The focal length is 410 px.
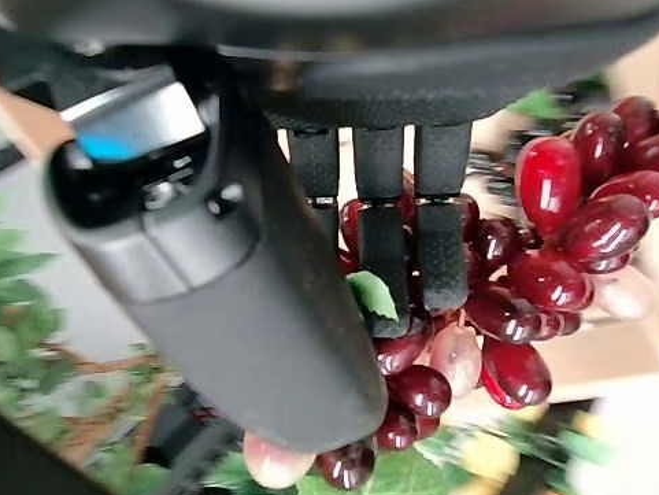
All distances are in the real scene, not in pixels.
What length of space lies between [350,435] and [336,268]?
3.9 centimetres

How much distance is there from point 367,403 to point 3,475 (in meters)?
0.076

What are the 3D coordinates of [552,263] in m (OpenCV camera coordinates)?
(0.066, 0.005, 0.124)

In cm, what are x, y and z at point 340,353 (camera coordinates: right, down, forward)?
(0.2, 1.8, 7.2)

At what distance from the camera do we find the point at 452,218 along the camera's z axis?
12.4 cm

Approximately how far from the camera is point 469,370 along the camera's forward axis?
0.438 ft

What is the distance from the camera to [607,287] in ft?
0.430

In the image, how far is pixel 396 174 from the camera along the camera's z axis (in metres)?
0.129

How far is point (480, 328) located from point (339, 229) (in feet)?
0.182

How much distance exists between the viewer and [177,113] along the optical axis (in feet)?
0.158

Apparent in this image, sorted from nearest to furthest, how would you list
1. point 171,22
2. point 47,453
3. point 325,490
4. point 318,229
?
1. point 171,22
2. point 318,229
3. point 47,453
4. point 325,490

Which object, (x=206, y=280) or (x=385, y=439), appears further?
(x=385, y=439)

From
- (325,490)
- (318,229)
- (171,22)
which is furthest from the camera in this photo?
(325,490)

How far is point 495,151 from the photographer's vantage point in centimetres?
30.3

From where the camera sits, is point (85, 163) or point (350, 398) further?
point (350, 398)

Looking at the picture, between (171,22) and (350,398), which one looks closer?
(171,22)

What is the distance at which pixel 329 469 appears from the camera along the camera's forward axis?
0.113m

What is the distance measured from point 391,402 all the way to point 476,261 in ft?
0.173

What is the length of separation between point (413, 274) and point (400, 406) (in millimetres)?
40

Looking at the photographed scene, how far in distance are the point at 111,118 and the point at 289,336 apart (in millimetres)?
37

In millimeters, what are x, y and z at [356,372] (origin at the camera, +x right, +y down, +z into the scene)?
(5, 24, 79)

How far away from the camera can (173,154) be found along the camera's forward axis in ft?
0.165

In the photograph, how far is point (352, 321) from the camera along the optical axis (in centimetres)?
7.6
